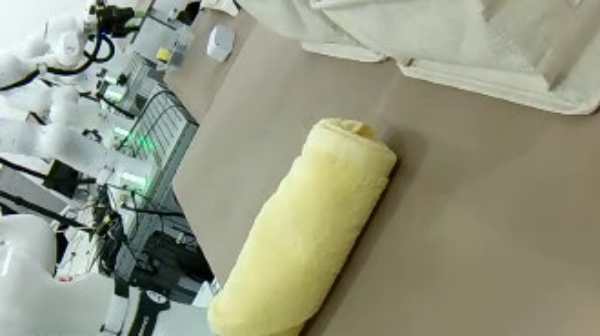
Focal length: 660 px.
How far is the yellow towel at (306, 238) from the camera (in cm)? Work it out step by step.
Actual size ~ 8.5 cm
Endpoints: (259, 213), (345, 259)
Size in the image = sqrt((345 - 259)**2 + (259 - 213)**2) = 98 px
Depth = focal length * actual size / size in the image = 660 * 8.5 / 98 = 57.2 cm
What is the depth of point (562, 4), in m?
0.364
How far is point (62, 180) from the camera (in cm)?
262.4
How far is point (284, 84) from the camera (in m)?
0.894
